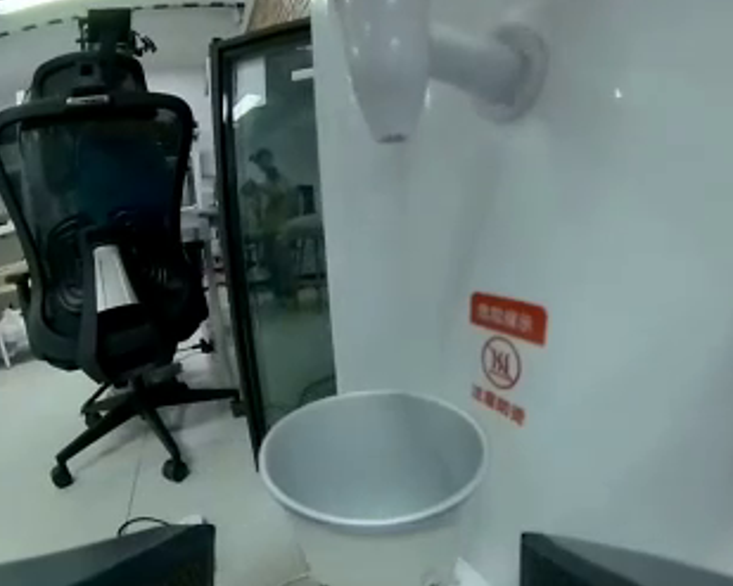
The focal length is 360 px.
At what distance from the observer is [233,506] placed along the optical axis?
731 mm

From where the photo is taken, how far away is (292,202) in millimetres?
718

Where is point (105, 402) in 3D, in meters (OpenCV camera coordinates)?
(-0.901, 0.342, 1.033)

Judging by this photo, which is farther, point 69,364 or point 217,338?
point 217,338

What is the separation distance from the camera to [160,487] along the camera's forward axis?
0.785 metres

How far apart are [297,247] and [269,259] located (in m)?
0.070

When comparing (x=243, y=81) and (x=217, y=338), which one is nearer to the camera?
(x=243, y=81)

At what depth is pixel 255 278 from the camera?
2.505ft

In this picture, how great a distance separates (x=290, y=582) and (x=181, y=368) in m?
1.079

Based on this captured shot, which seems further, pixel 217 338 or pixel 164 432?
pixel 217 338

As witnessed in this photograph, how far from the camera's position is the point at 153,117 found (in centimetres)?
80.0

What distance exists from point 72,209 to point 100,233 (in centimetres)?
9.7

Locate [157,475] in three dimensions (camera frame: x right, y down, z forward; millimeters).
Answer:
(-592, 491, 834)

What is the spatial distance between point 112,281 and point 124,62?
544mm

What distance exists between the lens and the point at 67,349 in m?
0.739

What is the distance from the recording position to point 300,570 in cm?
55.2

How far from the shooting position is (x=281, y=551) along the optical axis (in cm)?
59.9
